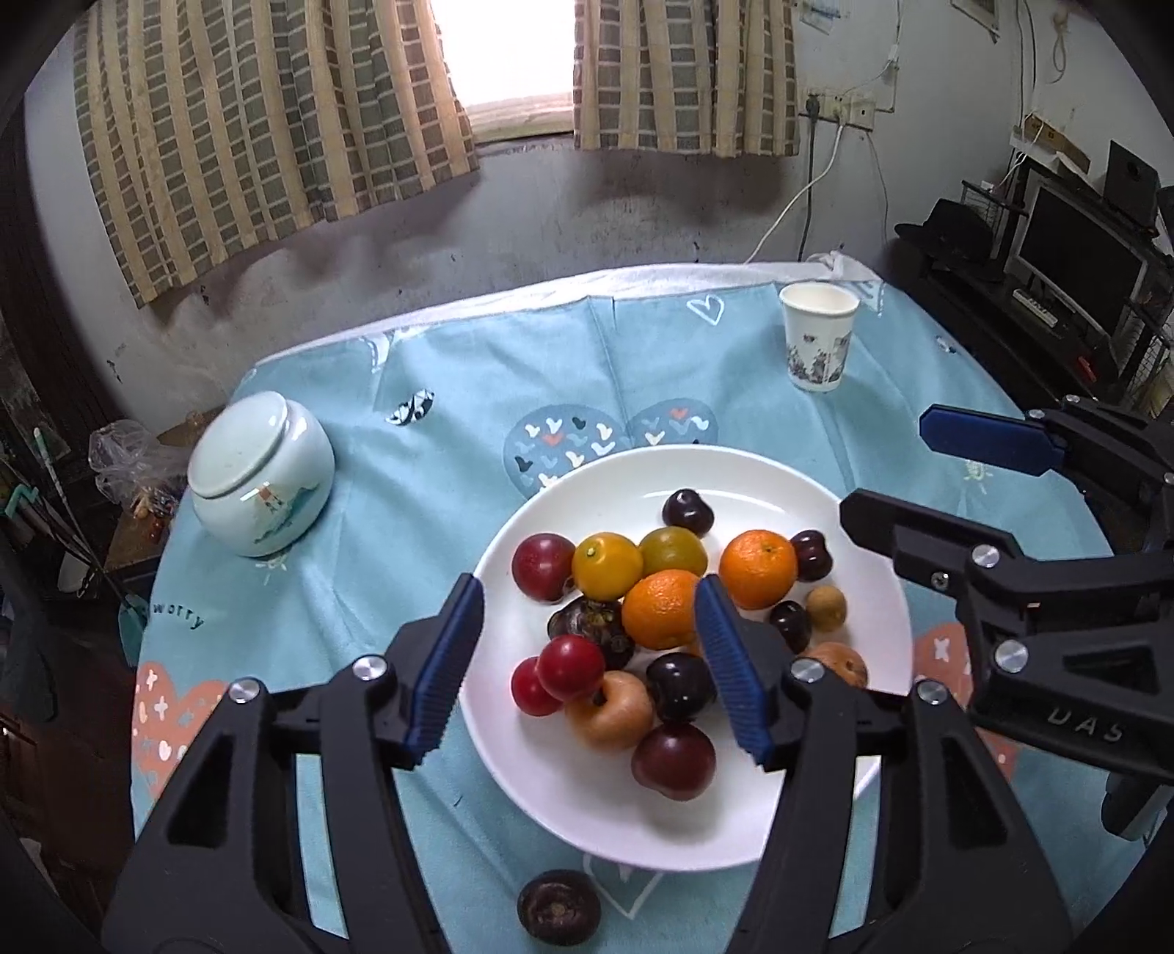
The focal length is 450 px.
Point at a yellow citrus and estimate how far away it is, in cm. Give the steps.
Position in the image: (606, 566)
Endpoints: (571, 567), (643, 567)
Size in pixels = 643 − 571 = 72 px
Actual size ≈ 3.6 cm
Depth = focal length × actual size / size in pixels = 450 × 3.6 / 72 = 22.5 cm
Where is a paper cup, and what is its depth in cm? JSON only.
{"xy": [817, 336], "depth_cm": 32.9}
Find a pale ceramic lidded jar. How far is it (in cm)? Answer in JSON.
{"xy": [261, 478], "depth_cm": 26.1}
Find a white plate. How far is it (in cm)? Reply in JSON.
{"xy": [734, 830], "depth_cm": 15.7}
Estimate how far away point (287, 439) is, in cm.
28.5
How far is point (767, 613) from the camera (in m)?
0.233
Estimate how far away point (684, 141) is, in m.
0.634
